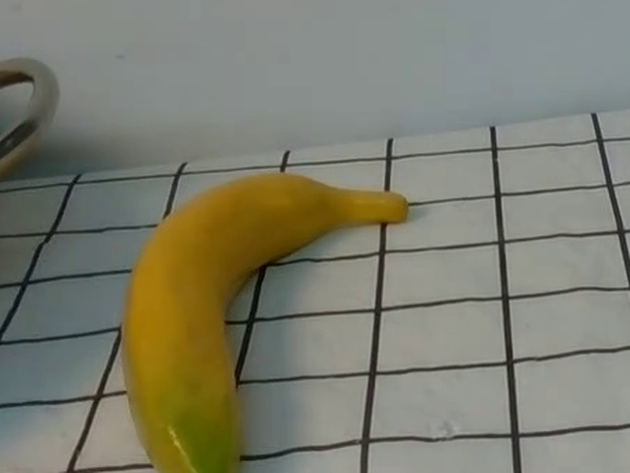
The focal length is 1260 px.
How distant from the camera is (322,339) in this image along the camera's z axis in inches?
18.21

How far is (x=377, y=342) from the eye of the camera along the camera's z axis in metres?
0.456

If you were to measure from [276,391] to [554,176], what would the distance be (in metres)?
0.177

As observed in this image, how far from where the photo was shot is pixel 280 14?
57.4cm

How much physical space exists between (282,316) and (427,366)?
0.068m

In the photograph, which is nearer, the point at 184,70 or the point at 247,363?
the point at 247,363

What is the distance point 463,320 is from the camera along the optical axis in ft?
1.511

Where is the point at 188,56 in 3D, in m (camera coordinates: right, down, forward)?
(-0.056, -0.081, 0.588)

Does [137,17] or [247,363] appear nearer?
[247,363]

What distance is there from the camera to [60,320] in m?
0.500

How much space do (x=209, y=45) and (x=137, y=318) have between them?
0.184 metres

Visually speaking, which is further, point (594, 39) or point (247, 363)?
point (594, 39)

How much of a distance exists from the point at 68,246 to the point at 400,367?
0.177 meters

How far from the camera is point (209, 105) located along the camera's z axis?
0.602 metres

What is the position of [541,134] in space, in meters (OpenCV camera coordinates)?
(0.105, -0.048, 0.582)

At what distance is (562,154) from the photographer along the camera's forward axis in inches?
22.12

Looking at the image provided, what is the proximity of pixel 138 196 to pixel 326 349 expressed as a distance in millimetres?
161

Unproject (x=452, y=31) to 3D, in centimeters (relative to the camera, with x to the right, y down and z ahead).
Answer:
(6.2, -9.3, 57.3)

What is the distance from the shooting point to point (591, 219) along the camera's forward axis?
0.509 m

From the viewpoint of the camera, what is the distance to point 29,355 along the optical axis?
48.3cm

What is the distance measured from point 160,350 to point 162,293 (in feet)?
0.104
